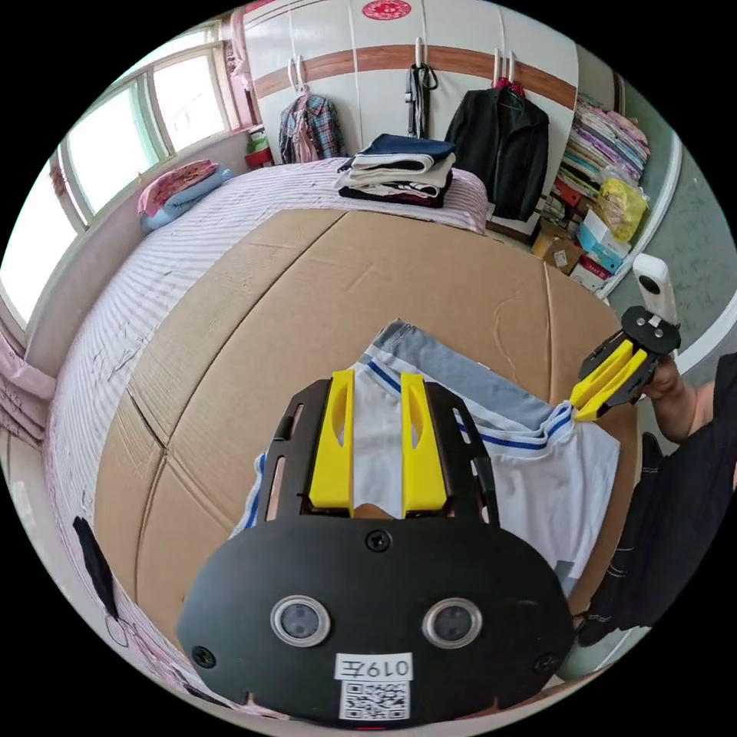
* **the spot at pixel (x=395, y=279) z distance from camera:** 50 centimeters
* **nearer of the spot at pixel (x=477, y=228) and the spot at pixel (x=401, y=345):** the spot at pixel (x=401, y=345)
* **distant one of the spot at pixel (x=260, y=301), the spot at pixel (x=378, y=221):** the spot at pixel (x=378, y=221)
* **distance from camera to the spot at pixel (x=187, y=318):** 51 centimeters
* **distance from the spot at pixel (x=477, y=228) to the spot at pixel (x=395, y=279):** 50 centimeters
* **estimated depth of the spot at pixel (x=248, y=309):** 50 centimeters
